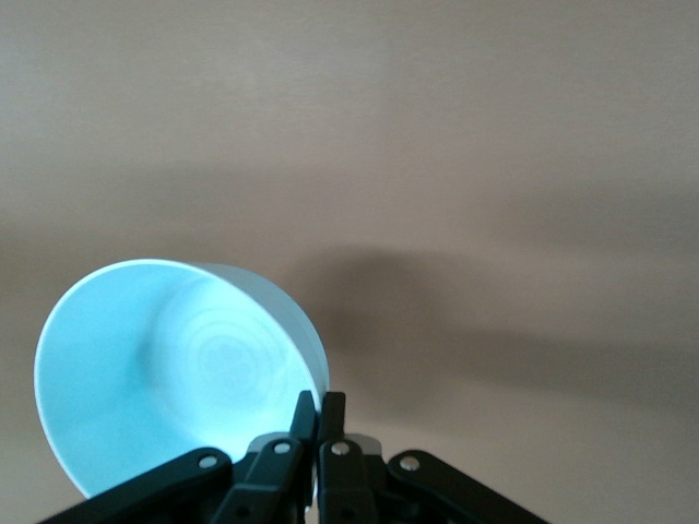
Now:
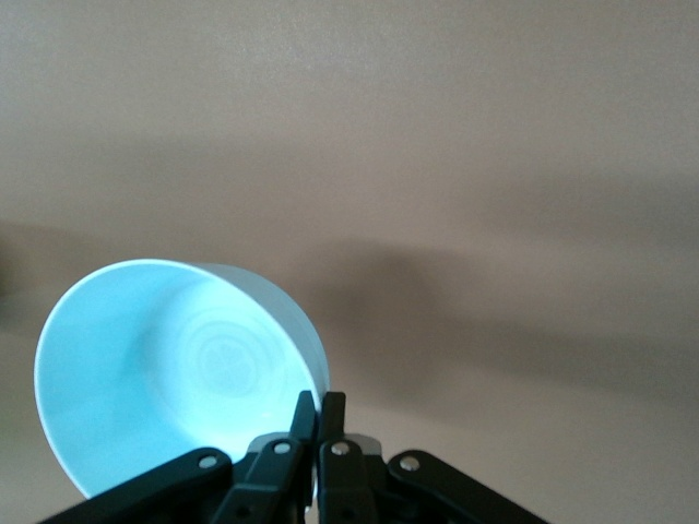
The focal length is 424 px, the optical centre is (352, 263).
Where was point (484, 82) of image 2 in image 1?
[353, 90]
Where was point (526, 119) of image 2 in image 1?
[395, 123]
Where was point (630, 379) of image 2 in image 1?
[527, 377]
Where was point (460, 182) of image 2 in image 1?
[343, 188]
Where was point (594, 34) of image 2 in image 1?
[445, 39]
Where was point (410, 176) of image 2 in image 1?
[297, 185]
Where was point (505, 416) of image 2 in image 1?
[414, 421]
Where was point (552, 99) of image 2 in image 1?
[416, 103]
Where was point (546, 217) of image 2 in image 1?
[426, 218]
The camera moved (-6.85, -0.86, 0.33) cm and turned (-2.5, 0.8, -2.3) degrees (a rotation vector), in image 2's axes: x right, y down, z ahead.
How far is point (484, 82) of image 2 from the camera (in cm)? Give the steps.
Same point in image 1: (353, 90)
Lens distortion: small
With the camera's turn undone = (353, 90) rotated by (2.5, -0.8, 2.3) degrees = (354, 68)
Shift in x = 354 - 484 = -130 px
Pixels from centre = 354 - 352 = 2 px
Depth = (focal length * move right - pixels from centre * move ahead) / shift = (424 * (-6.85) - 2 * 0.33) / (-130) = (-2904.4 - 0.66) / (-130) = -2905.06 / (-130) = 22.3 cm
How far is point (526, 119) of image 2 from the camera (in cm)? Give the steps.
Same point in image 1: (395, 123)
Lens distortion: small
With the camera's turn undone = (395, 123) rotated by (2.5, -0.8, 2.3) degrees = (396, 104)
Shift in x = 396 - 526 = -130 px
Pixels from centre = 396 - 352 = 44 px
Depth = (focal length * move right - pixels from centre * move ahead) / shift = (424 * (-6.85) - 44 * 0.33) / (-130) = (-2904.4 - 14.52) / (-130) = -2918.92 / (-130) = 22.5 cm
